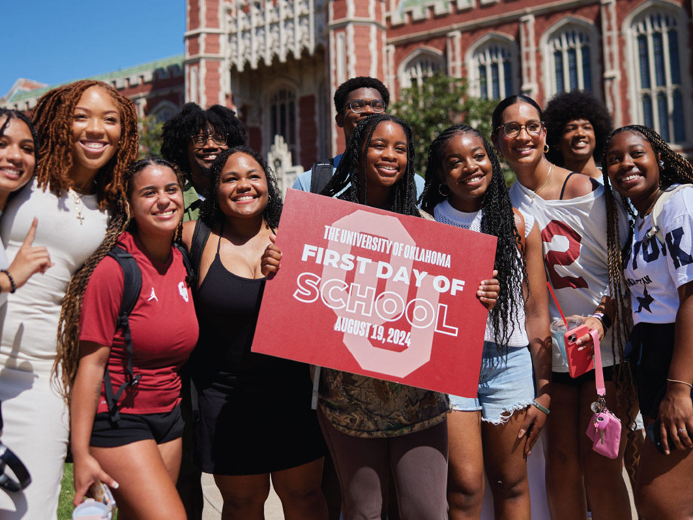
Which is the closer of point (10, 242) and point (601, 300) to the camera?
point (10, 242)

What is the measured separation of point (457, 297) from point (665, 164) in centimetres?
126

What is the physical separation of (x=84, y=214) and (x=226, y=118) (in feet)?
5.53

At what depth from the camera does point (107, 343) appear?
2365mm

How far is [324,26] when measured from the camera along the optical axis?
77.6 ft

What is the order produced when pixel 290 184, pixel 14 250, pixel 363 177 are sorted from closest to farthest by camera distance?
pixel 14 250, pixel 363 177, pixel 290 184

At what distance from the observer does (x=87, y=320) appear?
7.71 ft

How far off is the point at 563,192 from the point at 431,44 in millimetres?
20752

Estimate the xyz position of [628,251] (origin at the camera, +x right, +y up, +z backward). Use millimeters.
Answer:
(1406, 42, -3054)

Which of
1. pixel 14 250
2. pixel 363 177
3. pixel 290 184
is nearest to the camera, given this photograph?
pixel 14 250

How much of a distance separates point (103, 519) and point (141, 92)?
3053cm

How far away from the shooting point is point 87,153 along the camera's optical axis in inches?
103

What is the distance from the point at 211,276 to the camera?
2.73 meters

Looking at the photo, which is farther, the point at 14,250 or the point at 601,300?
the point at 601,300

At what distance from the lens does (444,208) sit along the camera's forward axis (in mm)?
3102

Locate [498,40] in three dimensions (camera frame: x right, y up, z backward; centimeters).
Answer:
(534, 773, -2151)

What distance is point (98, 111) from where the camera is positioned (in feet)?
8.72

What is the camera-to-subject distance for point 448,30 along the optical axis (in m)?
22.2

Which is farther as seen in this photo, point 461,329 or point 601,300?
point 601,300

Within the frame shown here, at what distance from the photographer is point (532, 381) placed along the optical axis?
2891mm

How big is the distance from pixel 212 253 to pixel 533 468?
2.02 meters

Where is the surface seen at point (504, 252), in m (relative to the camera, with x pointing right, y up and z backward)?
(0.75, 0.04, -2.89)

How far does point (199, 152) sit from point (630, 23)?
19792mm
